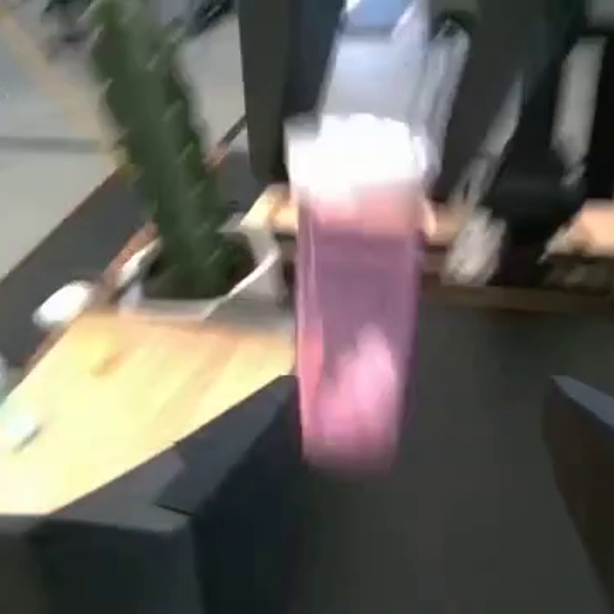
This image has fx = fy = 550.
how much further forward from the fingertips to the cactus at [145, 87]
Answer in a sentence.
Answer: Along where the gripper points, the separation between its tips and the cactus is 12.4 inches.
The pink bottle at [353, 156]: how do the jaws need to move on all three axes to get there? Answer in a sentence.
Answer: Using the gripper's own axes, the move from the fingertips to the pink bottle is 0.5 inches to the left, 1.9 inches up and 0.0 inches back.
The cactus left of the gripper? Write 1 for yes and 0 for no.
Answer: 1
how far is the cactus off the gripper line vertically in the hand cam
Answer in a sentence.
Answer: In the tool frame, the up-or-down offset from the tool line to the cactus is 2.8 inches up.
